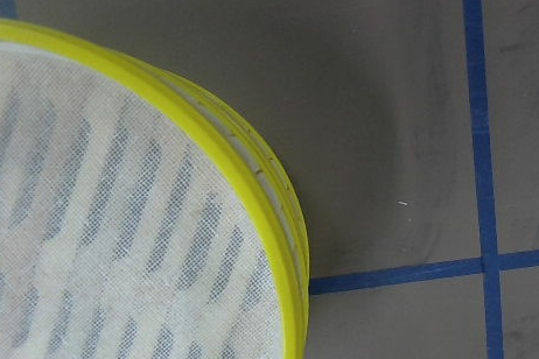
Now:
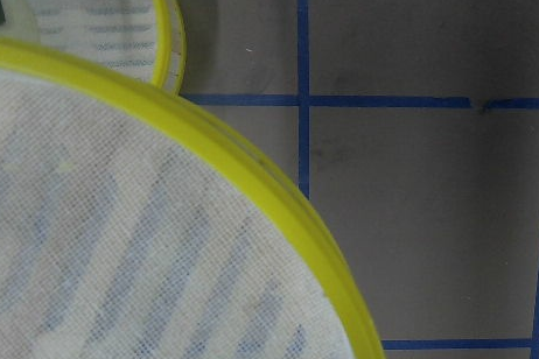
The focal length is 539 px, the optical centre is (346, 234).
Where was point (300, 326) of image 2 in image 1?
moved
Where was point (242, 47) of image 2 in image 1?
[391, 199]
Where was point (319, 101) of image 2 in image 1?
[513, 262]
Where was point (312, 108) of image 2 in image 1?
[503, 274]
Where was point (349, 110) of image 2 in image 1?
out of view
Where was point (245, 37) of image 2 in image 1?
[395, 185]
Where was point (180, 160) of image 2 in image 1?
moved
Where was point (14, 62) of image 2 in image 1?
moved
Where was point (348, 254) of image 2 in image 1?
out of view
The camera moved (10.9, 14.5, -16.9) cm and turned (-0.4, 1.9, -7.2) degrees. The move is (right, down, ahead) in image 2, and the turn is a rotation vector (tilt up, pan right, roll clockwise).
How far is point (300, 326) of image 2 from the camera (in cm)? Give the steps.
Same point in image 1: it moved, so can't triangulate
Depth ~ 15.9 cm
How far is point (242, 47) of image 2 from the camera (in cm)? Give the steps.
Same point in image 1: (391, 199)
Lens distortion: small
Without the rotation = (391, 199) rotated by (0.4, -1.9, 7.2) degrees = (377, 200)
Parallax in y = 200 - 47 = 153 px
Pixels from centre = 200 - 234 = -34 px
Depth = (focal length * move down - pixels from centre * move ahead) / parallax = (539 * 14.5 - (-34) * (-16.9)) / 153 = (7815.5 - 574.6) / 153 = 7240.9 / 153 = 47.3 cm
